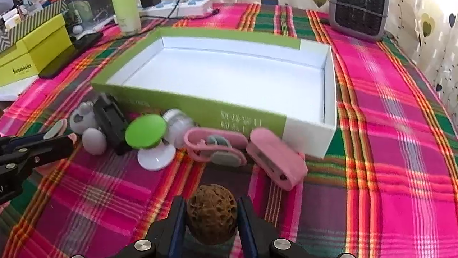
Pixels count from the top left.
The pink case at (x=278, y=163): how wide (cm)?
Roughly 2.5 centimeters.
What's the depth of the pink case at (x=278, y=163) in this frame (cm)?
That's 14.1 centimeters.
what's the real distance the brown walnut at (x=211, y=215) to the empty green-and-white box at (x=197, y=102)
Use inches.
It comes to 4.0 inches.
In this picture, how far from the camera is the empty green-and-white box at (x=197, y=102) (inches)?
Looks like 6.9 inches.
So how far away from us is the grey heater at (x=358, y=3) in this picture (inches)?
The depth is 10.5 inches.
